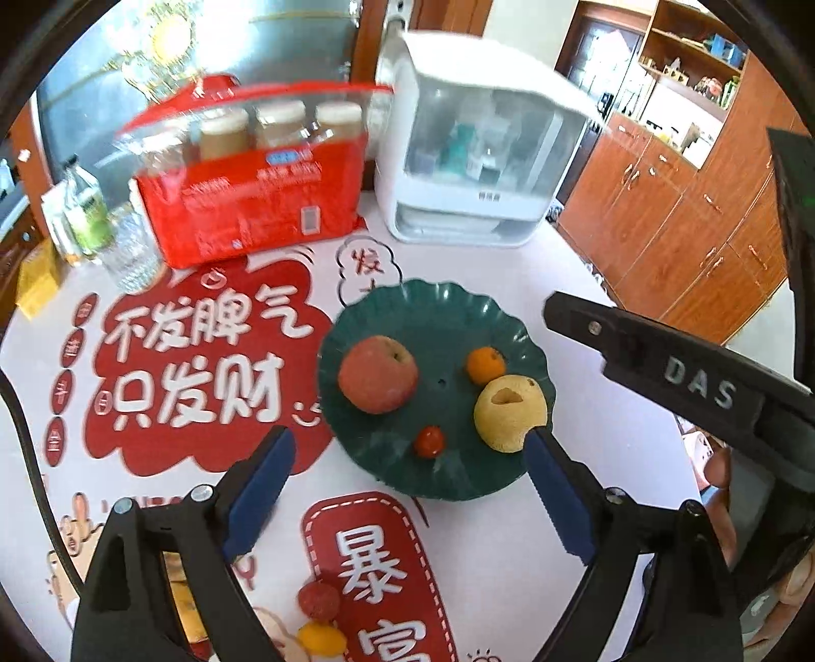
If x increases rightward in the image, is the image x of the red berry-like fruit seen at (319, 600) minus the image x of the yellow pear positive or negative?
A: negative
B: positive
A
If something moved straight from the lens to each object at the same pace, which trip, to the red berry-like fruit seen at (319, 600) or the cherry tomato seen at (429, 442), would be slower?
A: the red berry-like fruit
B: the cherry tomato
B
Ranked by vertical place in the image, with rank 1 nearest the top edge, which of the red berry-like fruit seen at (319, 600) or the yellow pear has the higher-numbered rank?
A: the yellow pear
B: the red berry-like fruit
B
